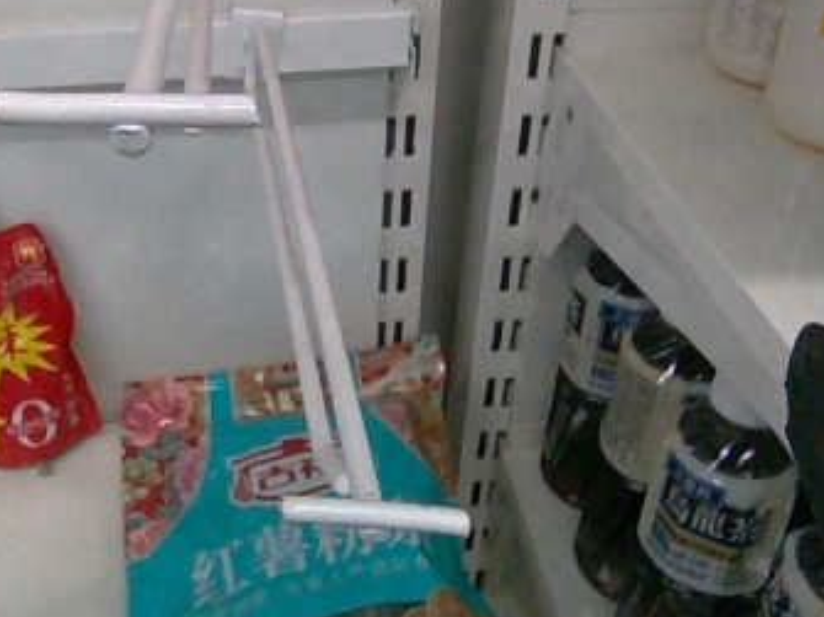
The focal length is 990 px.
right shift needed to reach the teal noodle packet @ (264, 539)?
no
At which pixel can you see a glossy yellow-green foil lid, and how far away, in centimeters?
I can't spot any glossy yellow-green foil lid.
